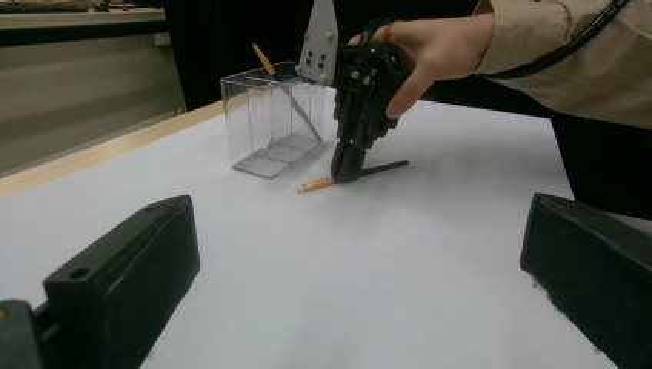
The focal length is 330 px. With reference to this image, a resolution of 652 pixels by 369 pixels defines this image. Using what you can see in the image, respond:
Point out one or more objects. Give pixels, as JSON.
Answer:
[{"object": "clear holder", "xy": [271, 119]}]

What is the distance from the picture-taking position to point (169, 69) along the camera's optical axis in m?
1.774

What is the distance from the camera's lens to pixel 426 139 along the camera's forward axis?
1.579ft

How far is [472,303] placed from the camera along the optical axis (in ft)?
0.746

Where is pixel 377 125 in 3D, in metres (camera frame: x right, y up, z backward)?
(0.049, 0.057, -0.321)

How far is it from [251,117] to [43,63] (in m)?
1.410

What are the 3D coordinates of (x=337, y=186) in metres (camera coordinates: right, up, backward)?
(0.012, -0.002, -0.357)

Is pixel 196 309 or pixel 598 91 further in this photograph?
pixel 598 91

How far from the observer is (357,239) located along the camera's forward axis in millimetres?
282

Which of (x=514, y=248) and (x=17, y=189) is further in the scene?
(x=17, y=189)

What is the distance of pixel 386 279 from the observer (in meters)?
0.244

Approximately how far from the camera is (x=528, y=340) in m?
0.204

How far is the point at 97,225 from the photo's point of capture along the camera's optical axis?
0.287 meters

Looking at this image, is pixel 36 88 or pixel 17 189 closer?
pixel 17 189

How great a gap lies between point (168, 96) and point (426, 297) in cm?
191.2

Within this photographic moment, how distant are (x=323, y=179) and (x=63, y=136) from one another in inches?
59.05

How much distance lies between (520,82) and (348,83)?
6.99 inches

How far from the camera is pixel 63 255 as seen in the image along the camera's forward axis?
0.828 feet
